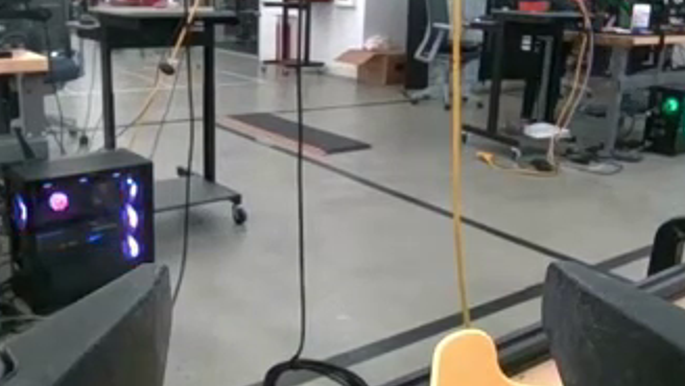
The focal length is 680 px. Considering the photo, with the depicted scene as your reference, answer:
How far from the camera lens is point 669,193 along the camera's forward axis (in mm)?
3361

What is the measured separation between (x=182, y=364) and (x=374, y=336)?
0.558 meters

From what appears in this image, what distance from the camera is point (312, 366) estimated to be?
173.9 centimetres

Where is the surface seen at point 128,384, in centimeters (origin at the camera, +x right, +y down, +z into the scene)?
(-2.7, 2.4, 8.5)

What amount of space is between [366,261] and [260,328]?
2.000 ft

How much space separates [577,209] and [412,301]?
1.238 m

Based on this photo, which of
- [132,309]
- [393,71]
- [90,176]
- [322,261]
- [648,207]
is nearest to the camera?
[132,309]

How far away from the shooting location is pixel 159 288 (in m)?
0.097

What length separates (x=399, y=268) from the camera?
2.449 meters

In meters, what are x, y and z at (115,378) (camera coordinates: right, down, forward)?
(-0.028, 0.023, 0.081)

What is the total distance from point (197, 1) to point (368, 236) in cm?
111.3

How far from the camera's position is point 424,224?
285.6 cm

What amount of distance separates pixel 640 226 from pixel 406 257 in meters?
1.089

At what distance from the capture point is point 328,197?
10.232 feet

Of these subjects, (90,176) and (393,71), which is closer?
(90,176)

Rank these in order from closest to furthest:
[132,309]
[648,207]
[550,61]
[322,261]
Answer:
1. [132,309]
2. [322,261]
3. [648,207]
4. [550,61]

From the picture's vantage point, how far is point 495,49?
4.127m

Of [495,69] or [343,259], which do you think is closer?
[343,259]

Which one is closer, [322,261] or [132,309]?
[132,309]

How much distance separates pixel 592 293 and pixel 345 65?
223.62 inches

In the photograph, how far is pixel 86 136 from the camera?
299.3cm

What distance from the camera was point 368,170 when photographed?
11.464 ft

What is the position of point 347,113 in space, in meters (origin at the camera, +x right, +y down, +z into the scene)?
(0.026, -0.553, 4.709)
